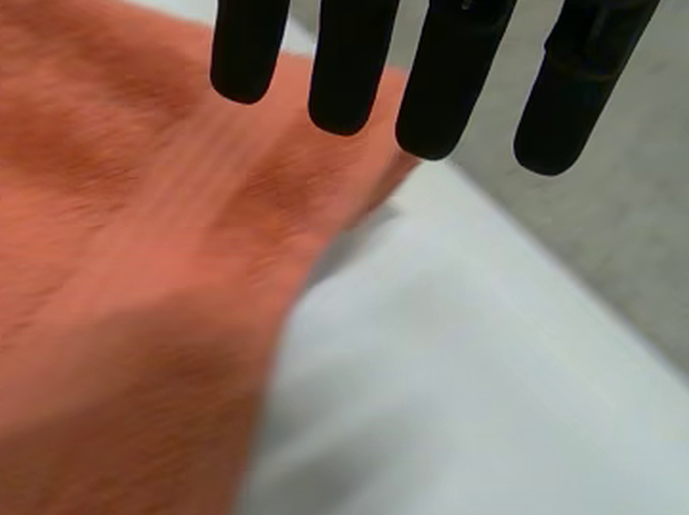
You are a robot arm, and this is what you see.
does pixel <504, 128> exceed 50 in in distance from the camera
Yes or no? No.
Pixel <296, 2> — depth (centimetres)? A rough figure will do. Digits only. 67
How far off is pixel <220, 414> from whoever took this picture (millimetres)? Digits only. 213
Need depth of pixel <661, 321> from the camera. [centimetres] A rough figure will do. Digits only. 56
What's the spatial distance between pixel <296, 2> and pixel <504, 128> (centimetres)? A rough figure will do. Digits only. 22
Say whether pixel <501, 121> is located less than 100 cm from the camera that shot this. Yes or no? Yes.
